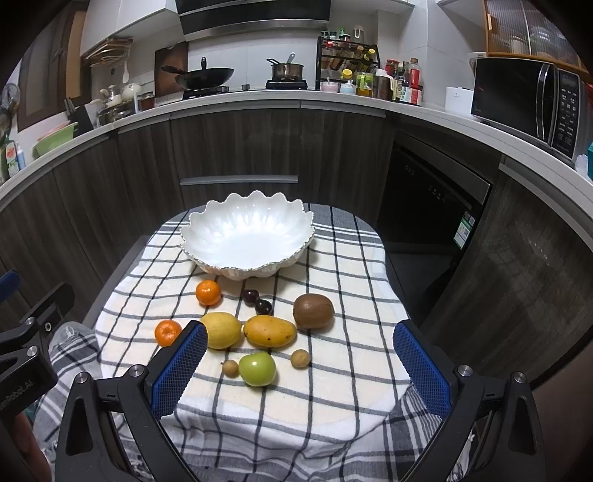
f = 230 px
1. How far into the scene is the lemon at [221, 329], counting from the camera in centimetres? Just the number.
28.9
2. How far away from the viewer does the empty white scalloped bowl at [296, 218] sit in centimetres? Just the number.
52.9
3. Could you estimate how far the kiwi at [313, 311] is from the camera in centimetres? Just the number.
32.9
4. Straight-line distance, the kiwi at [313, 311] to the lemon at [221, 329] in centimetres? Just the number.
13.4
5. Depth-wise, which is further back, the cloth at [344, 296] or the green apple at [257, 369]?
cloth
6. From the viewpoint of this shot, is the mango at [270, 330] under 10 centimeters away? Answer yes or no.
No
